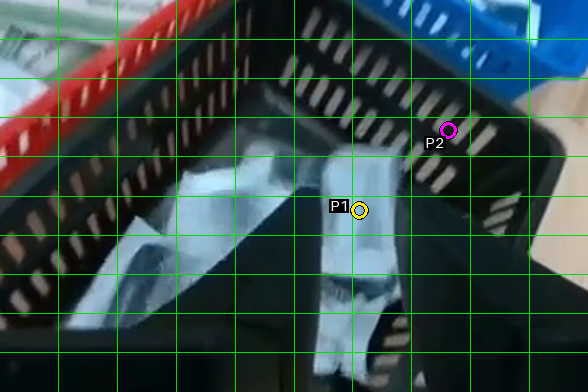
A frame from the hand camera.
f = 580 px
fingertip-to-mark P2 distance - 9.2 centimeters
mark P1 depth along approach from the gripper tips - 7.7 centimeters
